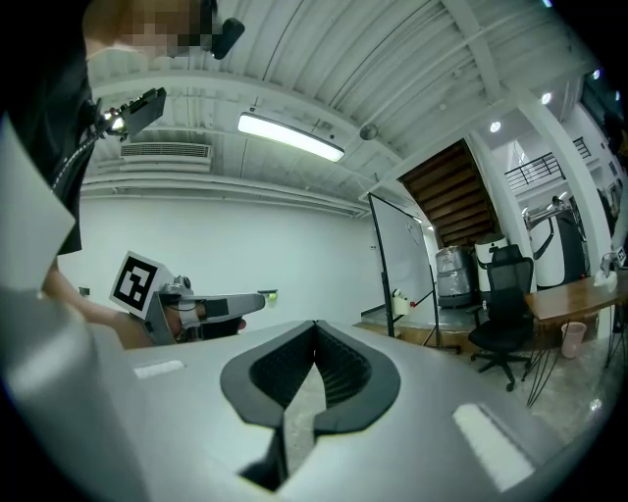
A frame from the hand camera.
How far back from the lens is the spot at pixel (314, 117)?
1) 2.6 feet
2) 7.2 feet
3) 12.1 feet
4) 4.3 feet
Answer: 4) 4.3 feet
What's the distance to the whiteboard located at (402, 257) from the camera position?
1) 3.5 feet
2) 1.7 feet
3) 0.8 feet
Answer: 1) 3.5 feet
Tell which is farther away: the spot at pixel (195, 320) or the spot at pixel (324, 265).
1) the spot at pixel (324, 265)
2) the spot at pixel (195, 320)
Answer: 1) the spot at pixel (324, 265)
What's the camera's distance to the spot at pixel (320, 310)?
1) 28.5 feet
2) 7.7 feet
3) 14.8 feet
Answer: 2) 7.7 feet
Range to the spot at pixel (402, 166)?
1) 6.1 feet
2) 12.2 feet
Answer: 1) 6.1 feet
